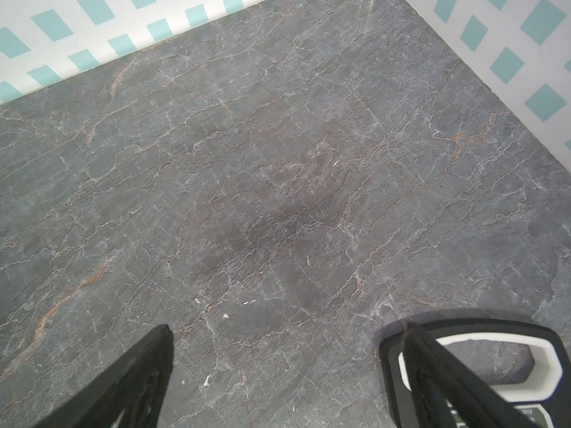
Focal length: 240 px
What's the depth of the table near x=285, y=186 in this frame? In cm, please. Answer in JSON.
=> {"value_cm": 24.9}
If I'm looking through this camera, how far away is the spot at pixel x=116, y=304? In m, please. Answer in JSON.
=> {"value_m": 0.228}
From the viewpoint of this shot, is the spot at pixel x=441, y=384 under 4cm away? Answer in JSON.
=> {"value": false}
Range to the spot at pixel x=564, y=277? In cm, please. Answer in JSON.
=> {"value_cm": 19.9}
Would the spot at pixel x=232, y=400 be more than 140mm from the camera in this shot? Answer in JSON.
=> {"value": true}
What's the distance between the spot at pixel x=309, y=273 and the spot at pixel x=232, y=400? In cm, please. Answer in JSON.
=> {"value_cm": 11.2}
